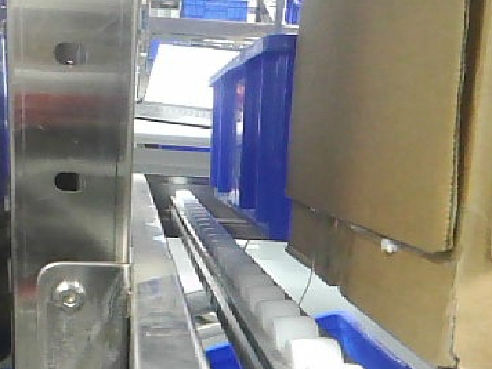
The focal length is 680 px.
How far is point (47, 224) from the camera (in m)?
0.281
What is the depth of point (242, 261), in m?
0.502
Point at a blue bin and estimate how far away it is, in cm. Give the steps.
Position in the image: (253, 86)
Endpoints: (248, 216), (254, 45)
Size in pixels = √((254 − 248)² + (216 − 45)²) = 171 px
Real size ≈ 17.7 cm
Depth = focal length × real size ÷ size in pixels = 680 × 17.7 ÷ 171 = 70.4 cm
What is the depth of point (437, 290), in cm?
29.4
